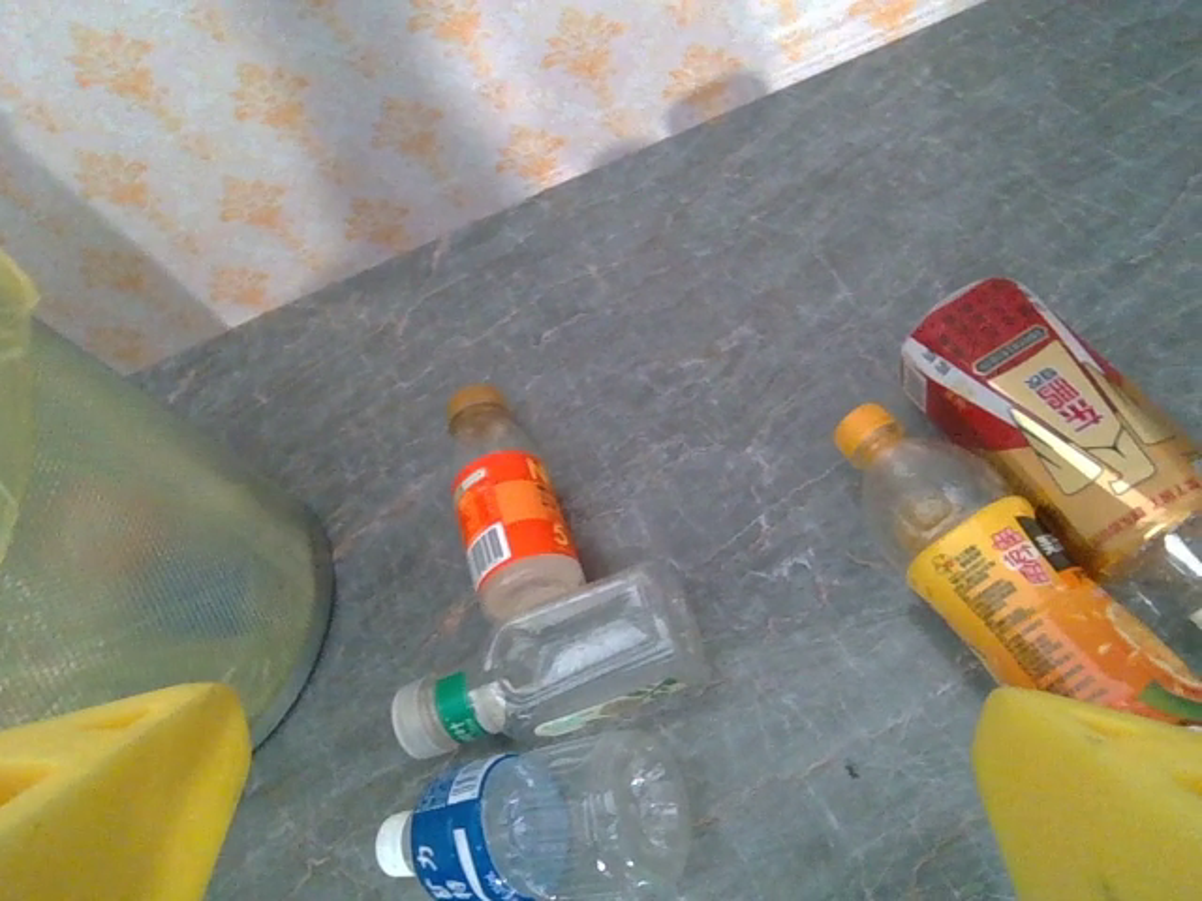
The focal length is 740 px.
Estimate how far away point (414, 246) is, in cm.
63.5
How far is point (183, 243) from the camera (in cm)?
59.7
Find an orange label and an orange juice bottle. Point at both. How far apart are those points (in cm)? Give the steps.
Orange label: at (511, 517), depth ≈ 39.3 cm
Orange juice bottle: at (970, 543), depth ≈ 30.3 cm
Gap across the image ≈ 20.2 cm
Depth gap = 39.3 - 30.3 = 9.0 cm
Distance = √(gap across the image² + depth gap²) = √(20.2² + 9.0²) = 22.1 cm
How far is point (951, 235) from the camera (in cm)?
44.7
